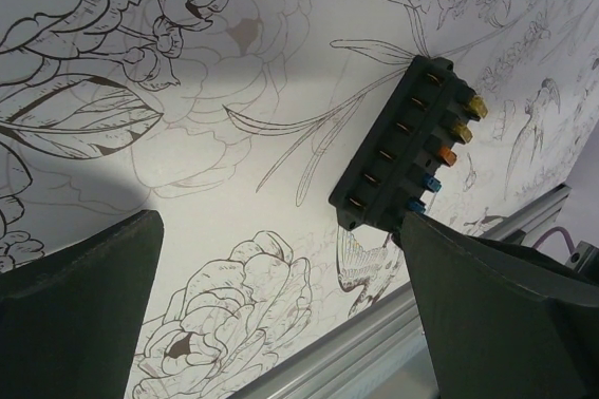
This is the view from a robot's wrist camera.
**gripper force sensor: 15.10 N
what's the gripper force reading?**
15.10 N

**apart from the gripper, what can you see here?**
A black fuse box with coloured fuses on a white floral-print surface, with a metal rail along the edge.

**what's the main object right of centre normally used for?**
It holds fuses that protect electrical circuits from too much current.

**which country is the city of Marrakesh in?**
Marrakesh is in Morocco.

**Please estimate the real-world length of the fuse box at (395, 152), taking its longest visible dimension. Answer in a sentence.**
The maximum extent of the fuse box at (395, 152) is roughly 9.0 cm.

**Judging by the image, how wide do you think the fuse box at (395, 152) is? Tell me briefly.**
Measured across, the fuse box at (395, 152) comes to 4.4 cm.

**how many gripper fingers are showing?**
Two dark gripper fingers are showing.

**What's the depth of the fuse box at (395, 152) in this frame? Answer in a sentence.**
The fuse box at (395, 152) has a depth from the camera of 21.9 cm.

